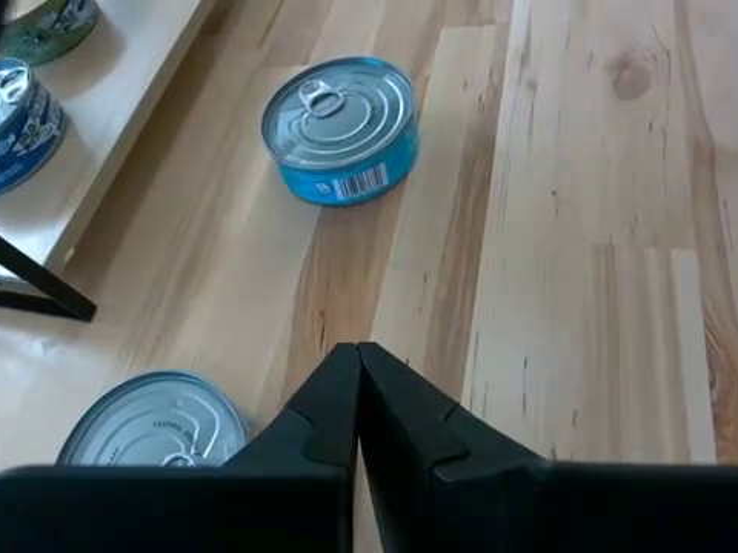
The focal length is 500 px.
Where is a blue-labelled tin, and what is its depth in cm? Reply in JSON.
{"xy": [337, 122], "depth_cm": 26.5}
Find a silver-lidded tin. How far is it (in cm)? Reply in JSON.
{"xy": [163, 423], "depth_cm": 20.3}
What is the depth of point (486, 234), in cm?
24.2
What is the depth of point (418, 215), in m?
0.258
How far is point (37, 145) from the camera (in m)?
0.288
